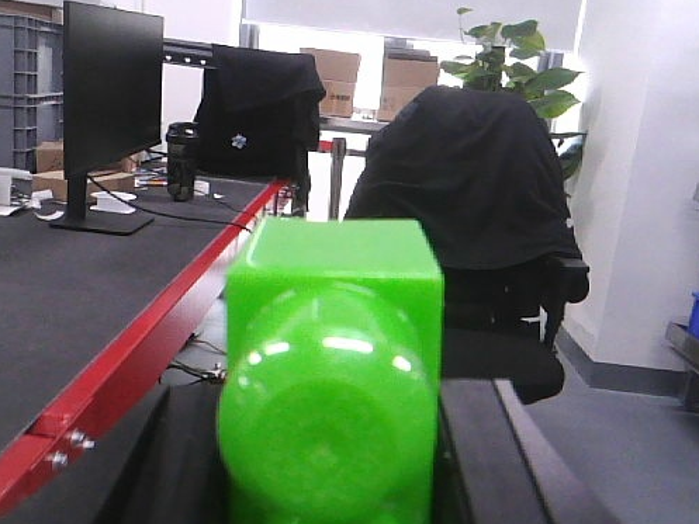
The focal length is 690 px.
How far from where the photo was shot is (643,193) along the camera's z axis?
267.6 cm

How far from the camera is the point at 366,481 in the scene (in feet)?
0.287

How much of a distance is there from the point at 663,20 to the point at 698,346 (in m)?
1.159

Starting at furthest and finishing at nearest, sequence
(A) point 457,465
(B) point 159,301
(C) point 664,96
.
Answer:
(C) point 664,96
(B) point 159,301
(A) point 457,465

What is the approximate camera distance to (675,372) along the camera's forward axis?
9.323 ft

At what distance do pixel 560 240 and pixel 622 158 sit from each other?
861 mm

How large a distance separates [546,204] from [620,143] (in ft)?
2.727

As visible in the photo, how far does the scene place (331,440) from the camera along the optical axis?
8.6 cm

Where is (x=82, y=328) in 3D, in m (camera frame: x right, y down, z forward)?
(-0.364, 0.090, 0.941)

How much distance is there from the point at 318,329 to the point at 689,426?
114.45 inches

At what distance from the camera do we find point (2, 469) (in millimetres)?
618

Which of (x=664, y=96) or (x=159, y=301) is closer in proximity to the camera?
(x=159, y=301)

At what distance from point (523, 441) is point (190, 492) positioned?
0.144 ft

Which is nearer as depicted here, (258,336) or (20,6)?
(258,336)

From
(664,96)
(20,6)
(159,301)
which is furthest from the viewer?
(664,96)

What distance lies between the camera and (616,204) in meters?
2.761

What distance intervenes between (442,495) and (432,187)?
2089mm

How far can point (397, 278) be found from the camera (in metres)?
0.101

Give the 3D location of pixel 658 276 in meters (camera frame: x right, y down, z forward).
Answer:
(1.182, 0.051, 2.745)

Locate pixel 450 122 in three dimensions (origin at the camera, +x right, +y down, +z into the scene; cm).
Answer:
(31.3, -43.2, 215.6)

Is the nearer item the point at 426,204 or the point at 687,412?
the point at 426,204

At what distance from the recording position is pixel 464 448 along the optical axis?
9.2 cm

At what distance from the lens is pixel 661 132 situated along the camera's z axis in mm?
2619
